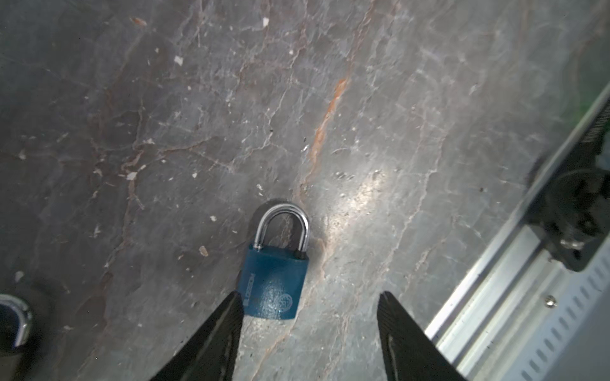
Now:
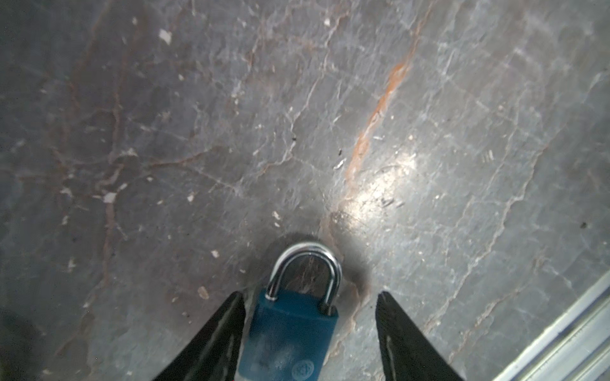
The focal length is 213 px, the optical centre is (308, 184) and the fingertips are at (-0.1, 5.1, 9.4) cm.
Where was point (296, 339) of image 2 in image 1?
[278, 277]
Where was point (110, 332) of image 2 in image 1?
[125, 288]
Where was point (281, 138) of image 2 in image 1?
[262, 130]
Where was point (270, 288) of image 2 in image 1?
[257, 238]
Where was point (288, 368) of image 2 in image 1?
[272, 301]
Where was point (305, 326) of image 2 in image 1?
[284, 267]
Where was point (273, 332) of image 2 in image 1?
[260, 272]
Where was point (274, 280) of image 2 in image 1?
[260, 232]
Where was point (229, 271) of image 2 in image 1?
[224, 232]
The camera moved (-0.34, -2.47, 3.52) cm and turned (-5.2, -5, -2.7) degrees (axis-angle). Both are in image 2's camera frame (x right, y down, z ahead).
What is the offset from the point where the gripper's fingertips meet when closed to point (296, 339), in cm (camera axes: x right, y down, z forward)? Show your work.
Match in image 1: (278, 277)
Lens distortion: small
Without the rotation = (278, 277) rotated by (5.2, 5, 2.7) degrees = (294, 253)
Disparity in y = 253 - 339 = -86 px
Pixels from centre = 253 - 184 = 69 px
Depth = (focal length * move down - pixels from centre * move ahead) / disparity = (213 * (-2.47) - 69 * 3.52) / (-86) = (-526.11 - 242.88) / (-86) = -768.99 / (-86) = 8.9 cm
Right of the camera ≈ -0.5 cm
Down from the camera ≈ 6.1 cm
From the fingertips = (right, down, depth) - fingertips = (-0.5, 6.1, 8.9) - (-0.1, 5.1, 9.4) = (-0.4, 1.0, -0.5) cm
Would closing now pinch that exact spot? yes
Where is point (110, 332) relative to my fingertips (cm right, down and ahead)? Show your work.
Match in image 1: (125, 288)
Lens distortion: small
Without the rotation = (125, 288) rotated by (5.2, 5, 2.7) degrees = (157, 252)
Disparity in y = 252 - 332 = -80 px
Pixels from centre = 252 - 184 = 68 px
Depth = (focal length * move down - pixels from centre * move ahead) / disparity = (213 * (-2.47) - 68 * 3.52) / (-80) = (-526.11 - 239.36) / (-80) = -765.47 / (-80) = 9.6 cm
Right of the camera ≈ -8.9 cm
Down from the camera ≈ 6.3 cm
From the fingertips = (right, down, depth) - fingertips = (-8.9, 6.3, 9.6) - (-0.1, 5.1, 9.4) = (-8.8, 1.2, 0.2) cm
Would closing now pinch that exact spot? no
